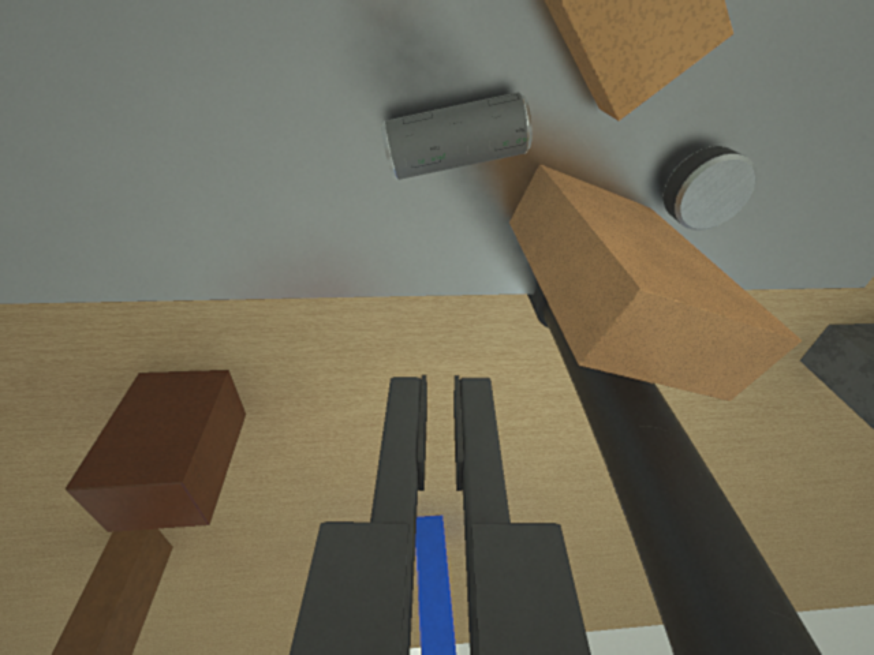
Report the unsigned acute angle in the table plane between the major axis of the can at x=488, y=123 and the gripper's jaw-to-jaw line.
About 10°
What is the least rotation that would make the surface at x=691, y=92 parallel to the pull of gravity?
About 90°
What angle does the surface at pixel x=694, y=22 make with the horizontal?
About 0°
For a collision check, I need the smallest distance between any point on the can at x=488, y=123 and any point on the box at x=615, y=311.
About 0.034m
